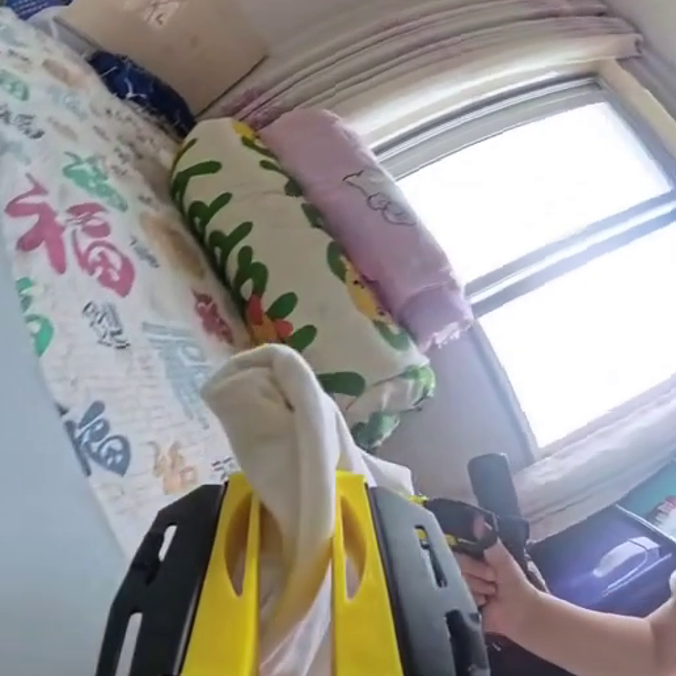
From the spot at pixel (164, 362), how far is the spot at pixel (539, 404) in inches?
72 inches
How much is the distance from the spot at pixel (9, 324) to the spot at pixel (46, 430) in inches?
6 inches
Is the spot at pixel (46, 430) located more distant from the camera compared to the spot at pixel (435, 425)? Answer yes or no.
no
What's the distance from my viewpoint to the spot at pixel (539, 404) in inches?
71 inches
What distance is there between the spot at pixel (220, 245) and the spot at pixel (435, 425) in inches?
49 inches
